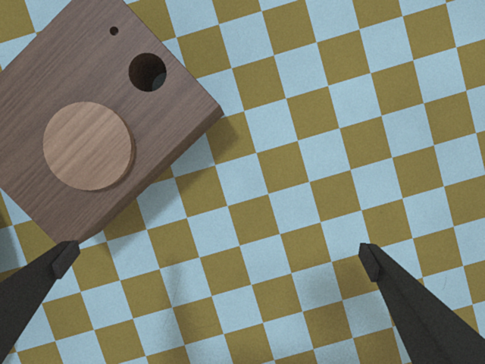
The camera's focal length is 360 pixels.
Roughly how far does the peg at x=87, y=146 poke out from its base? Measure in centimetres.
0.6 centimeters

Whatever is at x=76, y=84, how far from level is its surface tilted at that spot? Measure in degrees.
0 degrees

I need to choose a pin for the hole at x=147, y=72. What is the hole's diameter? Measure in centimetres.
2.0 centimeters

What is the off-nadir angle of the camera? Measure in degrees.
6 degrees

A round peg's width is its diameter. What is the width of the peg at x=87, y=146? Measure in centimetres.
4.5 centimeters

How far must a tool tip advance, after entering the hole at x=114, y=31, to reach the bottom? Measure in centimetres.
0.5 centimeters

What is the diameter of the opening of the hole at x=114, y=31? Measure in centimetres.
0.5 centimeters

